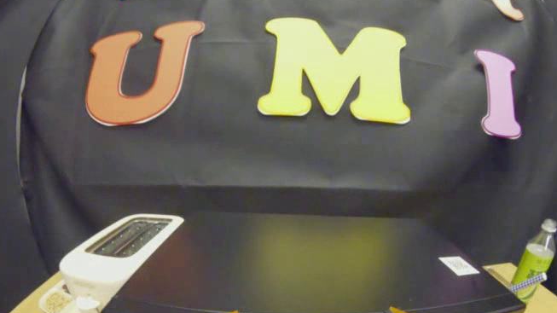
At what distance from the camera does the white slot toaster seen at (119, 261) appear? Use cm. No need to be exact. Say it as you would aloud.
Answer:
twenty-six centimetres
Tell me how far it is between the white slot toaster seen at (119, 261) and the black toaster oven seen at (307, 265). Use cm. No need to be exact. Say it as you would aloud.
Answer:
twenty-two centimetres
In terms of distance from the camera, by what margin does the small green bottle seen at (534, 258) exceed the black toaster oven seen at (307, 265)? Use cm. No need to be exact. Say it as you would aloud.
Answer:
six centimetres
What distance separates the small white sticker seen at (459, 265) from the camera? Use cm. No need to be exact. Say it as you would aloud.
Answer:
twenty centimetres
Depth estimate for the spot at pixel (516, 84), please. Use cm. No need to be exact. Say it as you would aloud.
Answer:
sixty centimetres
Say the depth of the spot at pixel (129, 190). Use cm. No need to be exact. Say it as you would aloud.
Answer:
fifty-eight centimetres
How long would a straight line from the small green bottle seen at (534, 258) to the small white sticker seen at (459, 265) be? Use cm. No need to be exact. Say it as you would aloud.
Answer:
twenty-eight centimetres
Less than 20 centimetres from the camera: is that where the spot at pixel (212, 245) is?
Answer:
no
